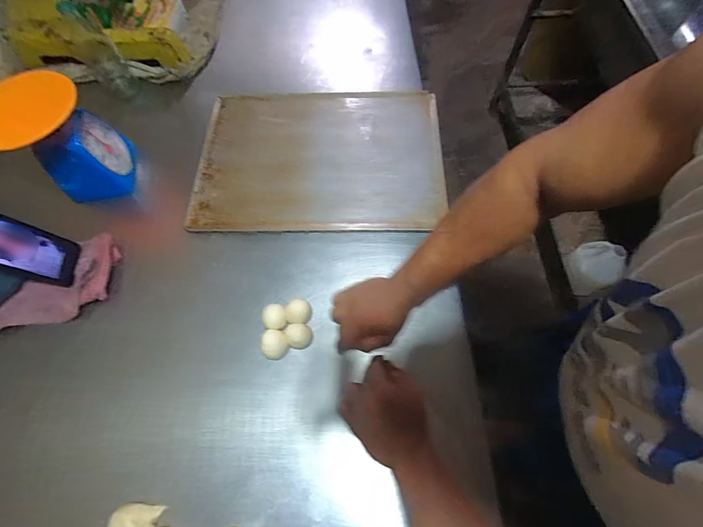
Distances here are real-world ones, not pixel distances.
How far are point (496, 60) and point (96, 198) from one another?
1.942m

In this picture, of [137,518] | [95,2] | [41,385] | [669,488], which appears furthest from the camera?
[95,2]

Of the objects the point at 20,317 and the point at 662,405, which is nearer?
the point at 662,405

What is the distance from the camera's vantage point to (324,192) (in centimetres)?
62.6

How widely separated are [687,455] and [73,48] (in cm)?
105.8

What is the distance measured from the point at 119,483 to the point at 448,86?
2019mm

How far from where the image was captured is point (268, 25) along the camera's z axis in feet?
2.706

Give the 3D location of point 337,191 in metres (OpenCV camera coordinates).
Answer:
(-0.025, -0.130, 0.626)

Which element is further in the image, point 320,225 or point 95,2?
point 95,2

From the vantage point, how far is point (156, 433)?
48.0 centimetres

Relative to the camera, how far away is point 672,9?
1116mm

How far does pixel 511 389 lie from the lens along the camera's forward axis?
571mm

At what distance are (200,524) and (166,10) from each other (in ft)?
3.261

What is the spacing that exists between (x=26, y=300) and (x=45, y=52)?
1.784 ft

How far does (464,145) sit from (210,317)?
58.16 inches

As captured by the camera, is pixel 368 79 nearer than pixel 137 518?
No

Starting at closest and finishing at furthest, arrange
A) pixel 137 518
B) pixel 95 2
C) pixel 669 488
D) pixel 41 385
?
pixel 669 488 < pixel 137 518 < pixel 41 385 < pixel 95 2

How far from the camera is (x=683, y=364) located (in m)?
0.216

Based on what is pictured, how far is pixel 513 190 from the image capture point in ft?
1.232

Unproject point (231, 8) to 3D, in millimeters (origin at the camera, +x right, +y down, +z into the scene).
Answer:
(-290, -616, 835)

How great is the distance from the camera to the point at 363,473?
1.481ft

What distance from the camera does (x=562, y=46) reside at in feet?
4.868

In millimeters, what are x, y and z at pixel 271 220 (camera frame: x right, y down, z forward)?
(-138, -73, 594)
